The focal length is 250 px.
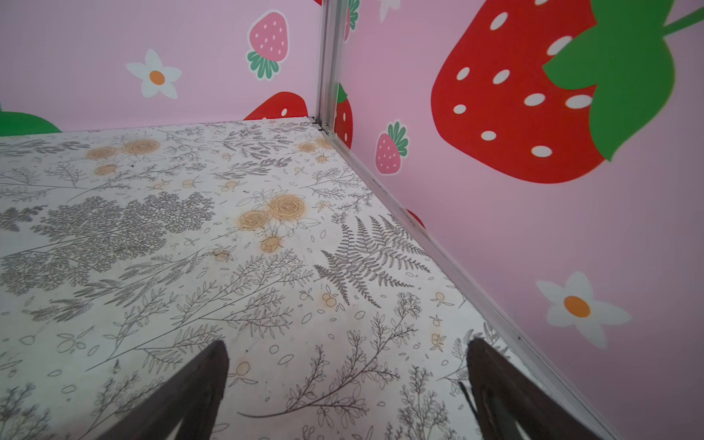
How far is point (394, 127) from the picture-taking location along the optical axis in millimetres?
374

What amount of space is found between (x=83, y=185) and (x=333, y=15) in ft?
1.36

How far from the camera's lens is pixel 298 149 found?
0.39 meters

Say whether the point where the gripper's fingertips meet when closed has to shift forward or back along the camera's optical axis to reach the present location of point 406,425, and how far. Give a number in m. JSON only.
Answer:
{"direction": "forward", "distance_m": 0.069}

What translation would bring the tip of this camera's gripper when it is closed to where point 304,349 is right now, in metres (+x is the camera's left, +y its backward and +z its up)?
(0.031, -0.092, -0.046)

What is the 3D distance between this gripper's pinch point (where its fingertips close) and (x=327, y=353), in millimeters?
105

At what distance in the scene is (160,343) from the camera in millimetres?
174

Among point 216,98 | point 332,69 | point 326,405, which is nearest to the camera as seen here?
point 326,405

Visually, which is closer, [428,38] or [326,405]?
[326,405]

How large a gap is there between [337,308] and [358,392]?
2.37 inches

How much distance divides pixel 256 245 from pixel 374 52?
321 mm

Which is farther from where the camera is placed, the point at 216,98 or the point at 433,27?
the point at 216,98

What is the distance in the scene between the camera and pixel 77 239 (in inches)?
8.67

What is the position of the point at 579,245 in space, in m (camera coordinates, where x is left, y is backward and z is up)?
(-0.197, -0.209, -0.026)

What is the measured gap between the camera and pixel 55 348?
162mm

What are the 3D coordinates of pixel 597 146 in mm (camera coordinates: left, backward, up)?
(-189, -186, 47)

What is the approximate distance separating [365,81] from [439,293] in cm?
33.4

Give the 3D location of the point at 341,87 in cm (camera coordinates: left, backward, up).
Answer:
(1.2, -47.9, 22.8)

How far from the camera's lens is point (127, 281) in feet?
0.66

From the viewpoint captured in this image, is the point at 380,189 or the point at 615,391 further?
the point at 380,189

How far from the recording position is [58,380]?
151mm

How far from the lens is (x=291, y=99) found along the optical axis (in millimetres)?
486

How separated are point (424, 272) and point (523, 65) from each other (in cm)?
19.7

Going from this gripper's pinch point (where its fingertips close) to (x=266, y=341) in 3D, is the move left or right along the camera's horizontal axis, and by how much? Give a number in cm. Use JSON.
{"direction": "left", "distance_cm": 6.0}

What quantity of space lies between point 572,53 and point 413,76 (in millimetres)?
170

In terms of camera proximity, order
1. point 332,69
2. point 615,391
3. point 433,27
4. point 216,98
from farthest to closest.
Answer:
point 332,69
point 216,98
point 433,27
point 615,391

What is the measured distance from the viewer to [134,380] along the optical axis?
157 millimetres
